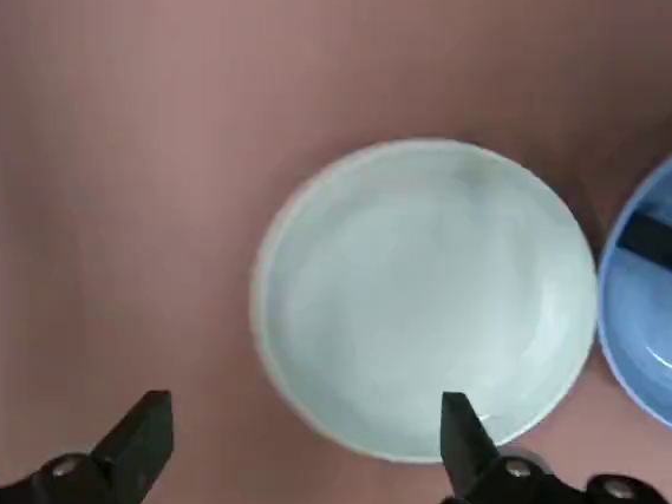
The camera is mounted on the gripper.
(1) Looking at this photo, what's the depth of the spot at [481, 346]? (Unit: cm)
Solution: 30.6 centimetres
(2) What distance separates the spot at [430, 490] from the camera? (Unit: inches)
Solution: 13.2 inches
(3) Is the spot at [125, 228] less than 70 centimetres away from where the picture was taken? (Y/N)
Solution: Y
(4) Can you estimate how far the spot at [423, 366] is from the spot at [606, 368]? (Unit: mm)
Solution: 123 millimetres
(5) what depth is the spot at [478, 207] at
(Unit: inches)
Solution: 11.1 inches
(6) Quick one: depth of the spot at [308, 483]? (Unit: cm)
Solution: 34.2 centimetres
